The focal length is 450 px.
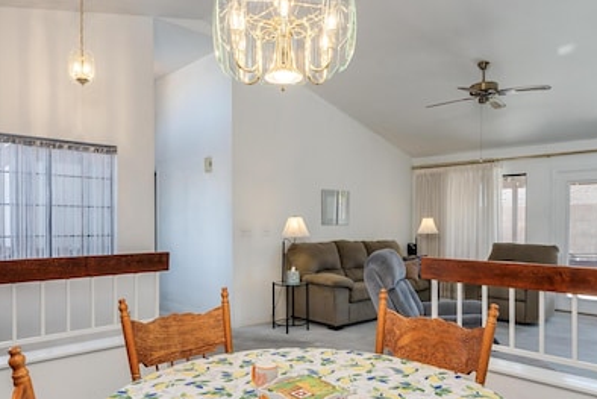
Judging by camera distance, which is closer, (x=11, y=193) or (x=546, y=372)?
(x=546, y=372)

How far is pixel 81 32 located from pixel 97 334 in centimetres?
260

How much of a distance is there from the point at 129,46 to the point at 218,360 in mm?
3622

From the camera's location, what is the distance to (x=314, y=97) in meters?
6.65

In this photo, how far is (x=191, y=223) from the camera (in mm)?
6040

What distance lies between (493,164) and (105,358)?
628 cm

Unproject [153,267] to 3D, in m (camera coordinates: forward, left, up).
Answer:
(3.15, 1.03, -0.49)

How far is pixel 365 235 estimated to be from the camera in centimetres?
728

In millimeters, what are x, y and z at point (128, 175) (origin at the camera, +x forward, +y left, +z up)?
(4278, 1631, 224)

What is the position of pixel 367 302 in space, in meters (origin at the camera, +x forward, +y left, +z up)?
(5.72, -0.87, -1.32)

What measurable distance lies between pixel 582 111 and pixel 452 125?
60.6 inches

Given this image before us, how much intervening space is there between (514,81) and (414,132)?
6.50 feet

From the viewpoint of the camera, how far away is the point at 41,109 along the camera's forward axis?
390 centimetres

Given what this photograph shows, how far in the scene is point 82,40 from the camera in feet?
13.3

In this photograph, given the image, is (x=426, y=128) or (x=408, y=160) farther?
(x=408, y=160)

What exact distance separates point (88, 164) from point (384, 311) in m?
3.26

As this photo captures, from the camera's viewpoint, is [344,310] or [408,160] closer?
[344,310]

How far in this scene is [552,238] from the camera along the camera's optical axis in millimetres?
6739

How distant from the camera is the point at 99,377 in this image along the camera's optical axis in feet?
8.88

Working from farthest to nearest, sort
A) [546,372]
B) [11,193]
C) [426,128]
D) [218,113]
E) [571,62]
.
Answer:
[426,128]
[218,113]
[571,62]
[11,193]
[546,372]

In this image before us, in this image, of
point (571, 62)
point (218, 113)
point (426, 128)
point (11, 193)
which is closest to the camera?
point (11, 193)

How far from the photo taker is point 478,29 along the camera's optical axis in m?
4.62

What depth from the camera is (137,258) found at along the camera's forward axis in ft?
10.1
